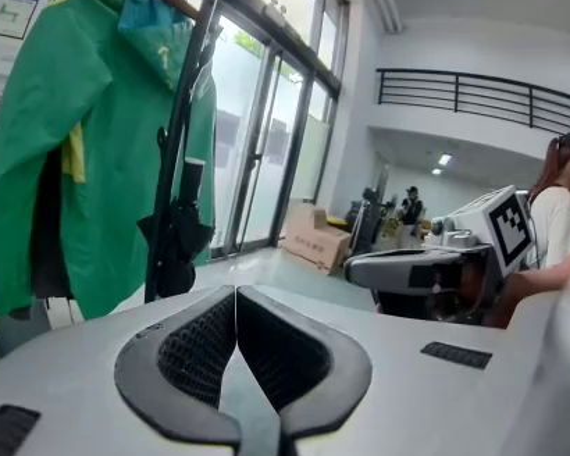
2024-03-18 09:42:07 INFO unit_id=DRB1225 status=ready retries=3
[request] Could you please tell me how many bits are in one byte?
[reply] Eight bits
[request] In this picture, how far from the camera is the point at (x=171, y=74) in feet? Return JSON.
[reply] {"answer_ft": 0.9}
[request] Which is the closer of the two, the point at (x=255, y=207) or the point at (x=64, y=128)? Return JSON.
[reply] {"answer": "point at (x=64, y=128)"}
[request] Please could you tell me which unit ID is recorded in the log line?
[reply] The unit ID recorded is DRB1225.
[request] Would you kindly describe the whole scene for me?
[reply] The view is of a bright room with white walls, tall glass doors and an upper level with a dark railing. A green garment and a dark umbrella hang on the left, while a box sits on the floor near the doors. On the right, there is a device with a black-and-white square marker next to a partly visible person with long hair.
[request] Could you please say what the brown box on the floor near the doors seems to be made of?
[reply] It seems to be made of cardboard.
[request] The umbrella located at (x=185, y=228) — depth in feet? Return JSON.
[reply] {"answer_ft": 1.0}
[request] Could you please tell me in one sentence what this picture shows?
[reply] It shows an indoor room seen from behind a closed black gripper, with a green garment hanging on the left, glass doors behind it and a person partly visible on the right.
